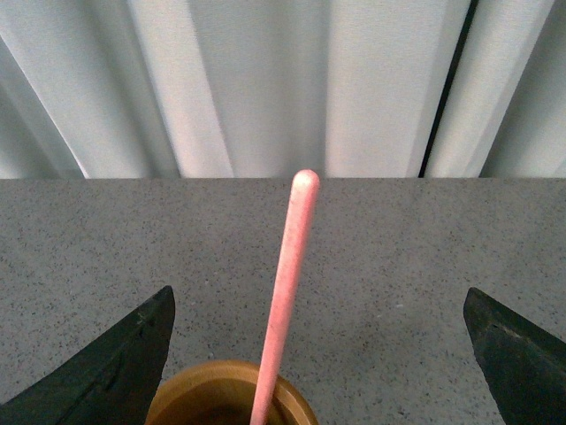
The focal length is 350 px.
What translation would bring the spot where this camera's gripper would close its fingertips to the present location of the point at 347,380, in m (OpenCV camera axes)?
(0.040, 0.101, 0.164)

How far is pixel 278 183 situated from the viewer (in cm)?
43.2

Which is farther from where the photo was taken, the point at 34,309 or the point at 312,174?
the point at 34,309

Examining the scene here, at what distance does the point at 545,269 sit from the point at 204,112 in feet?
1.215

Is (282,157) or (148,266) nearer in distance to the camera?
(148,266)

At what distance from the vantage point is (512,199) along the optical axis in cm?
39.4

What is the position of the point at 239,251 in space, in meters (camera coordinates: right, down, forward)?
(-0.045, 0.036, 0.359)

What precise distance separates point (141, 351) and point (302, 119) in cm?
37.1

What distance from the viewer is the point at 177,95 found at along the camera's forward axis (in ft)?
1.215

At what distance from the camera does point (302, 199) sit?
11.1cm

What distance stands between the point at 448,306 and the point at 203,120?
30.6cm

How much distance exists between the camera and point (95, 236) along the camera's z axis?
0.385 meters

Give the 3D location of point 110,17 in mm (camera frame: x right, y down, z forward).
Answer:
(-175, -202, 354)

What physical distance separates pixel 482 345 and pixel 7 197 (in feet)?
1.750

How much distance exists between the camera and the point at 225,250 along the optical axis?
36.1cm

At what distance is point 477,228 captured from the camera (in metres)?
0.367

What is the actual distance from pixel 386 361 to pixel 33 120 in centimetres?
52.1

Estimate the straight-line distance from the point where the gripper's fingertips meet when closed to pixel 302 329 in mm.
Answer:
208

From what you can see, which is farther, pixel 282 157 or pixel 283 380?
pixel 282 157

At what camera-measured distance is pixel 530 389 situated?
0.075 meters

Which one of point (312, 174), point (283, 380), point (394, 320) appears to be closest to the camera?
point (312, 174)

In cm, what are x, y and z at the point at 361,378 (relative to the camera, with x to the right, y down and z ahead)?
(5.9, 12.2, 26.5)

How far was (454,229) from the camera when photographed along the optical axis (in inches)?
14.45

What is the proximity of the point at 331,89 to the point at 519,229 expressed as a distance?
9.62 inches

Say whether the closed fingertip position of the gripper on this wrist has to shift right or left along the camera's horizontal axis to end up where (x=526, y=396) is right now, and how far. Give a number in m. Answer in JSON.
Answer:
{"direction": "right", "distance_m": 0.045}

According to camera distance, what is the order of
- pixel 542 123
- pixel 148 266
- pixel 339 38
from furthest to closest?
pixel 542 123
pixel 148 266
pixel 339 38

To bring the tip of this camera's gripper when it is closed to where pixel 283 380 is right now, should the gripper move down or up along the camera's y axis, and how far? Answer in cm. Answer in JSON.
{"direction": "down", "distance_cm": 4.3}
